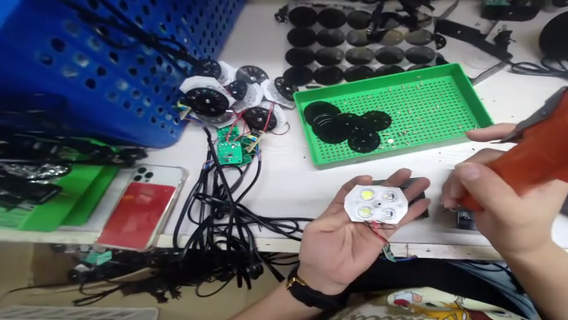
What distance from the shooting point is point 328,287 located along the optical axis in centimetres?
24.0

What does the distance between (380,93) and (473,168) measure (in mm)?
283

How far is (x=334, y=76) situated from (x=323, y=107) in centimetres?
7.9

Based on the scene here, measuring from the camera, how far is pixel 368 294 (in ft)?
0.908

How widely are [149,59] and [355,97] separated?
25.0cm

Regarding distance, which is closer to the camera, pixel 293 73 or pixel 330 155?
pixel 330 155

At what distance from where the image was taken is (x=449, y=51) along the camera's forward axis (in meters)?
0.389

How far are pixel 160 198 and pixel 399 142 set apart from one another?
1.245ft

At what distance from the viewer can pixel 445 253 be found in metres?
0.264

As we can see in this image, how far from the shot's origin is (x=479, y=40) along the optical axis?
370 mm

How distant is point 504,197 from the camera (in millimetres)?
125

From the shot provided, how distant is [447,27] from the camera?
1.281ft

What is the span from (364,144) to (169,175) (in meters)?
0.280

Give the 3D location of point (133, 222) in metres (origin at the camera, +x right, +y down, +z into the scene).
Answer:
(-0.211, 0.125, 0.456)

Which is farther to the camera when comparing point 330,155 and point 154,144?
point 154,144

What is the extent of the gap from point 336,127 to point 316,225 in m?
0.199

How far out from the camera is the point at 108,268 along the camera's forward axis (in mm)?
747

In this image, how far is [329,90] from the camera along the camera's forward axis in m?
0.399

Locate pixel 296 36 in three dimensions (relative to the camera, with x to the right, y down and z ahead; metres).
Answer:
(0.027, -0.270, 0.471)

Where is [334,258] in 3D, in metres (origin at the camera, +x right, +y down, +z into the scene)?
(0.047, 0.122, 0.234)
